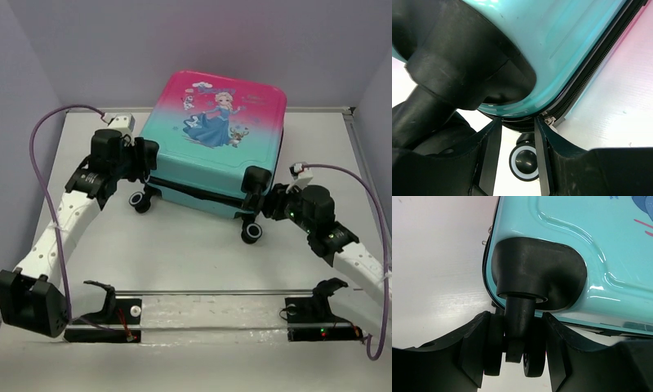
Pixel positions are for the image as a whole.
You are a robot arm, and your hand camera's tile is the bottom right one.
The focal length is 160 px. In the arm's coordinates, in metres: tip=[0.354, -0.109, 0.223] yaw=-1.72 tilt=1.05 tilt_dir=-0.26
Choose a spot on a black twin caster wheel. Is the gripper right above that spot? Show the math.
Black twin caster wheel: at (535, 359)
Spot straight below the gripper: (517, 313)
Error right in the picture ≈ 0.010 m
Error up in the picture ≈ -0.036 m
Picture right, in the arm's axes = (cos(yaw), sin(yaw)) = (cos(-1.72), sin(-1.72)) = (-0.149, -0.989)
Picture up, in the arm's axes = (-sin(yaw), cos(yaw)) = (0.989, -0.149)
Move = error right × picture right + error up × picture up = 0.010 × (-0.149, -0.989) + (-0.036) × (0.989, -0.149) = (-0.037, -0.005) m
New position = tip + move = (0.354, -0.109) + (-0.037, -0.005) = (0.317, -0.114) m
Distance to move = √((-0.037)² + (-0.005)²) = 0.037 m
Lined up (within 0.02 m)? 0.037 ≥ 0.02, so no
